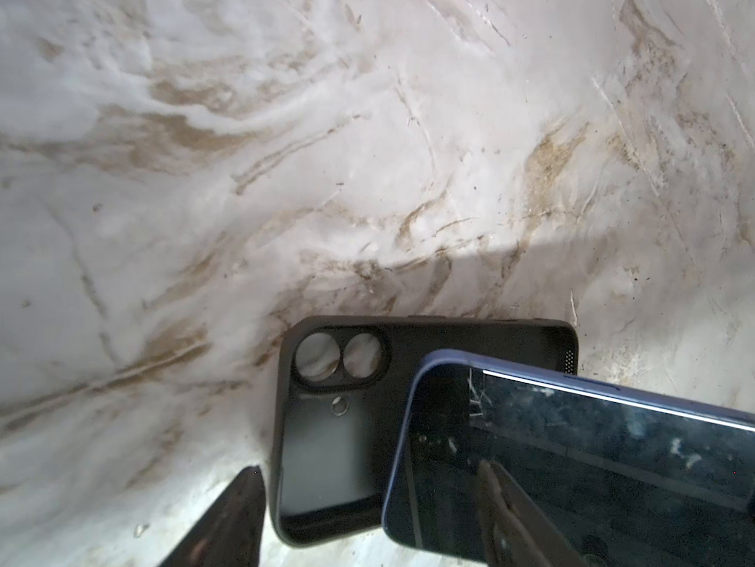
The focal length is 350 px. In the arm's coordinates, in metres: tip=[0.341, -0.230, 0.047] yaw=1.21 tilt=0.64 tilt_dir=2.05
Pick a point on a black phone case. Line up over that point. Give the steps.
Black phone case: at (337, 423)
Spot straight below the gripper: (324, 438)
Gap right in the picture ≈ 0.006 m
Gap up in the picture ≈ 0.004 m
Picture right, in the arm's axes = (cos(yaw), sin(yaw)) = (cos(1.21), sin(1.21)) = (0.353, 0.936)
Picture up, in the arm's axes = (-sin(yaw), cos(yaw)) = (-0.936, 0.353)
Move = gap right × picture right + gap up × picture up = 0.006 × (0.353, 0.936) + 0.004 × (-0.936, 0.353) = (-0.002, 0.007) m
Goal = tip + move = (0.341, -0.230) + (-0.002, 0.007) = (0.339, -0.223) m
Length of the move = √((-0.002)² + 0.007²) = 0.007 m
Lined up before moving (within 0.02 m)? 0.007 < 0.02, so yes
